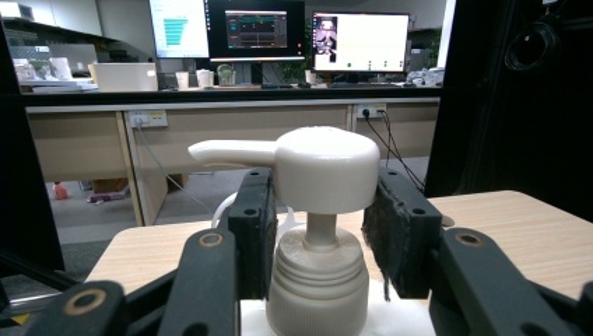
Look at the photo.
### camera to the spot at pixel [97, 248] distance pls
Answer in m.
1.538 metres

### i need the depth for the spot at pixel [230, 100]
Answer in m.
1.078 metres

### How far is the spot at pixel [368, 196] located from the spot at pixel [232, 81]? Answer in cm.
195.2 centimetres

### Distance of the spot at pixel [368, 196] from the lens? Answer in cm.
8.1 centimetres

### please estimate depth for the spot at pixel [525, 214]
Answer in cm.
55.3 centimetres

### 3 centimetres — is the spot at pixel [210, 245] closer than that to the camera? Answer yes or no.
no

